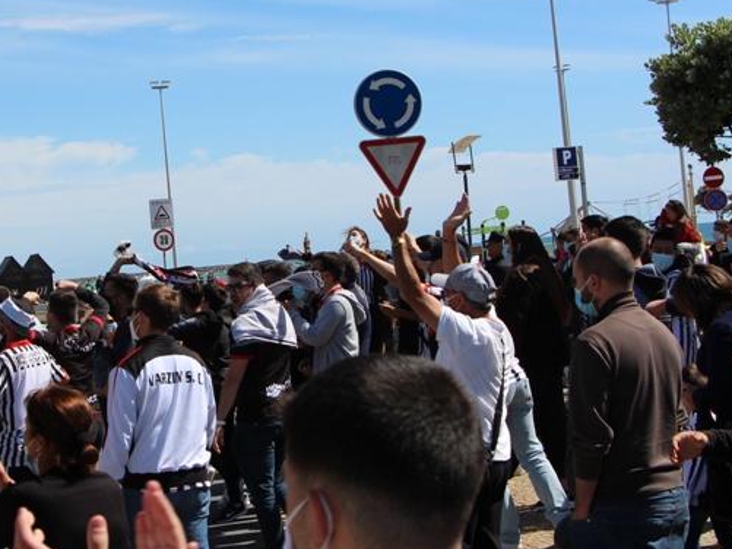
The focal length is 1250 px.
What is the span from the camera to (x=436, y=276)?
36.2 feet

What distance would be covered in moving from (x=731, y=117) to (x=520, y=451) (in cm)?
2758

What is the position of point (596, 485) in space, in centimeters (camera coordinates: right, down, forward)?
(84, 77, 475)

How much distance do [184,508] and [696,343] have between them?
355 centimetres

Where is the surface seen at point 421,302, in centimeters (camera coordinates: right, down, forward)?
(23, 12, 531)

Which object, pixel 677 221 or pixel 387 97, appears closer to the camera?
pixel 387 97

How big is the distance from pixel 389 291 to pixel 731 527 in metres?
5.41

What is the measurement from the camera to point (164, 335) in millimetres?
5921

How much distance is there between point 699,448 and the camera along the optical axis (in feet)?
15.7

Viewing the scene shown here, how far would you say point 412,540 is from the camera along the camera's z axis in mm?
1879

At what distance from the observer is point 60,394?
164 inches

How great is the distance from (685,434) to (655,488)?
0.80 feet

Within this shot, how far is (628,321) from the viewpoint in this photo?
16.0 feet

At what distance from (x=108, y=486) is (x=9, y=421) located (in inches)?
165

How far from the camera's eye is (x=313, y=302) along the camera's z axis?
10.5 m

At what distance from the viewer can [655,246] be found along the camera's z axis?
12.3 metres

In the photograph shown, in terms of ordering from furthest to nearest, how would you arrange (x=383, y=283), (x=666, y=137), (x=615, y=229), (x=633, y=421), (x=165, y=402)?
(x=666, y=137), (x=383, y=283), (x=615, y=229), (x=165, y=402), (x=633, y=421)

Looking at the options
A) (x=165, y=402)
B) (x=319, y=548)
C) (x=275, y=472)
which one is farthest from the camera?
(x=275, y=472)

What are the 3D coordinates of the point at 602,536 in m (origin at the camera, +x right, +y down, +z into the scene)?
(0.86, 0.96, 4.73)

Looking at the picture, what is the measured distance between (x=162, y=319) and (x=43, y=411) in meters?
1.82

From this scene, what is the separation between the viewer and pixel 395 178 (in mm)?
9069

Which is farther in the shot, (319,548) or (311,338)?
(311,338)

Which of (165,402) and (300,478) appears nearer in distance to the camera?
(300,478)
